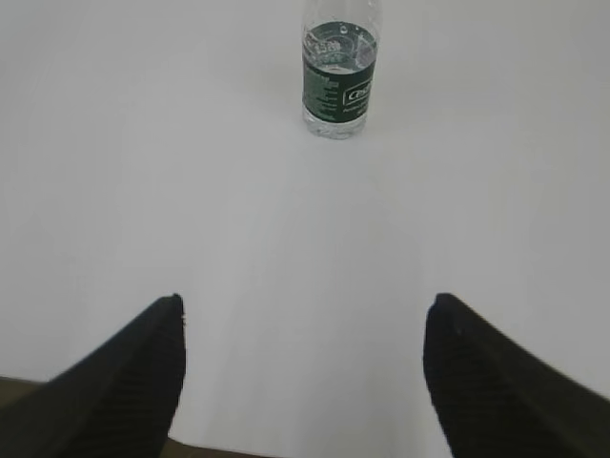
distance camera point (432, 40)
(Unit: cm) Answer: It's about 48.3 centimeters away.
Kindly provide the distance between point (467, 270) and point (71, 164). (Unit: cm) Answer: 34.0 centimeters
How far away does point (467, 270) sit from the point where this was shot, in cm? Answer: It's 35.6 centimeters away.
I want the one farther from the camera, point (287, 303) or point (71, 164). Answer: Point (71, 164).
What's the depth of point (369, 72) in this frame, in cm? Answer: Close to 36.3 centimeters.
